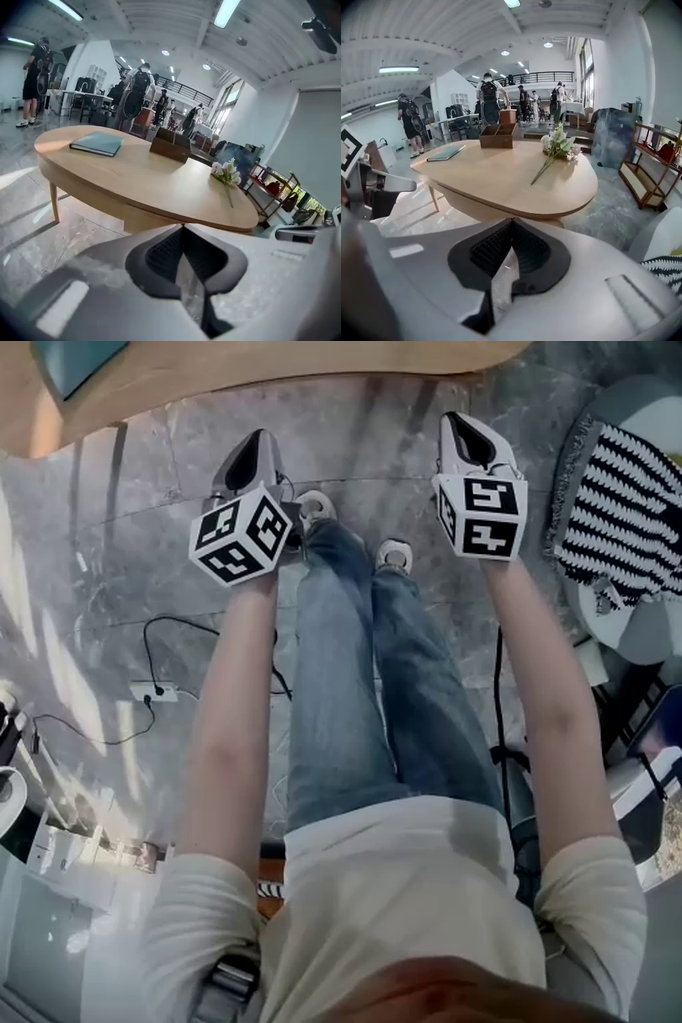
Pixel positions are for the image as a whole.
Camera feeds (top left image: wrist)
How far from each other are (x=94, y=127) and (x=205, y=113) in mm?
5878

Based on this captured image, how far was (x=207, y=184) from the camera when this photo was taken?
1.240ft

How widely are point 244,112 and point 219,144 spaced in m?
1.220

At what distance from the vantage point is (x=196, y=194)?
0.283 meters

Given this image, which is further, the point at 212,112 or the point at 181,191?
the point at 212,112

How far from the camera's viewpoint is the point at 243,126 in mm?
2101

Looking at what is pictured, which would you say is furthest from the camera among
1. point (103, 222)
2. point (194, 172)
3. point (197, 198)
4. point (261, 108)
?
point (261, 108)

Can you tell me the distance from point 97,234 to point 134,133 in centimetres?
213.6

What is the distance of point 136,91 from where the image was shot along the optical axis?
1.384 meters

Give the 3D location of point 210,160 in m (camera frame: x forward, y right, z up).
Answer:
(2.294, 0.967, 0.238)

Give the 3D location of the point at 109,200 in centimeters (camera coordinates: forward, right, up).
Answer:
(23.5, -16.0, -7.7)

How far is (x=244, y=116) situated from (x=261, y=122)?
82.7 cm

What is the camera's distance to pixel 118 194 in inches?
7.21

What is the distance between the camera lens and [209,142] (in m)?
3.189

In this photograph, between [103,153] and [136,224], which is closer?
[136,224]

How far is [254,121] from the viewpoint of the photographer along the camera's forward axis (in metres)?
1.741

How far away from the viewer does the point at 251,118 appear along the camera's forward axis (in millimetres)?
1846

